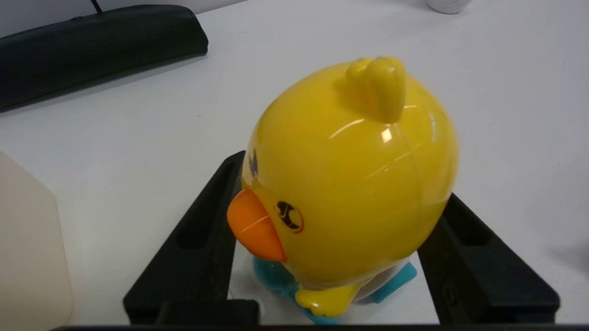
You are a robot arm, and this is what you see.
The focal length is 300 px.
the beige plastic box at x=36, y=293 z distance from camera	12 cm
